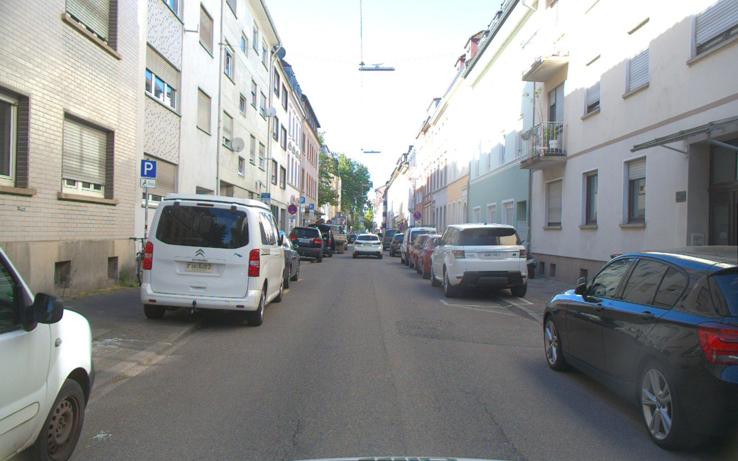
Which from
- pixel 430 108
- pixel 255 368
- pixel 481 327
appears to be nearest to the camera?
pixel 255 368

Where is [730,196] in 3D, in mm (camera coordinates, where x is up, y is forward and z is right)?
(525, 11254, 6448)

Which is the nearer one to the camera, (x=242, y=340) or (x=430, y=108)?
(x=242, y=340)

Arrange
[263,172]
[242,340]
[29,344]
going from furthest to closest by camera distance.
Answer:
1. [263,172]
2. [242,340]
3. [29,344]

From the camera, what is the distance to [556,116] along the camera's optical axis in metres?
20.3

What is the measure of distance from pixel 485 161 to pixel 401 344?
2420 centimetres

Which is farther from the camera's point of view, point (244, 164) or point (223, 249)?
point (244, 164)

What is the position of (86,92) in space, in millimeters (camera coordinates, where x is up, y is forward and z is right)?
(2538, 12245, -5694)

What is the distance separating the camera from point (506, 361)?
7.57 meters

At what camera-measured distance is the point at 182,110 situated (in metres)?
19.7

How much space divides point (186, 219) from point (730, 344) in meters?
7.63

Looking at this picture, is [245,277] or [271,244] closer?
[245,277]

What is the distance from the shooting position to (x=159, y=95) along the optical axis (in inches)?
793

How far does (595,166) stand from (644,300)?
1217cm

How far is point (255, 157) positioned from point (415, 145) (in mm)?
39117

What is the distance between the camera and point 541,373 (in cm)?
696

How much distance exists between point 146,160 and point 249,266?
8778 mm

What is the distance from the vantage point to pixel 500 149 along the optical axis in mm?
28467

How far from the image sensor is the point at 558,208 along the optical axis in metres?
20.1

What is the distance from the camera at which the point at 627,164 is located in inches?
583

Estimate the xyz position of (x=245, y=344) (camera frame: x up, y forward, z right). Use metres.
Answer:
(-1.54, 8.47, -1.77)

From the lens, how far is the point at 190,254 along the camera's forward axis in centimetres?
946

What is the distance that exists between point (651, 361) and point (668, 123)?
9.10 metres
